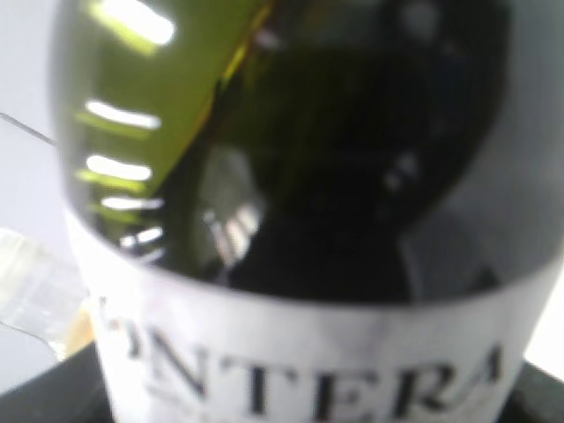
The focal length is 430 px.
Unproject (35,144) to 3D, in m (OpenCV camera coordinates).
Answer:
(-0.206, -0.044, 0.360)

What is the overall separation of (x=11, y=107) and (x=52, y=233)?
0.370 ft

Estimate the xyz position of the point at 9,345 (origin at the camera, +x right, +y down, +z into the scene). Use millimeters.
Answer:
(-274, 146, 433)

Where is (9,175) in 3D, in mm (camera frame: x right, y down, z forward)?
(-235, -20, 373)

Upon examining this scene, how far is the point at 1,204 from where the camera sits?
0.378m

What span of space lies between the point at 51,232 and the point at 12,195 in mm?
44

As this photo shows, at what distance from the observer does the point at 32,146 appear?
0.361 metres

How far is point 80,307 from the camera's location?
0.666 feet

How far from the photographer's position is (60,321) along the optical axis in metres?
0.198

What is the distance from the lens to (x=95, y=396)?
69 mm

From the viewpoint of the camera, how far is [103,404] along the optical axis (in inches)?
2.71

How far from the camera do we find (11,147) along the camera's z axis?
14.24 inches

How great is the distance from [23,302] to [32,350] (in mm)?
296

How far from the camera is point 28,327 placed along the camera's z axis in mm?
193

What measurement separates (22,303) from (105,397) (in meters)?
0.150

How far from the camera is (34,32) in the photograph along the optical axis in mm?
328
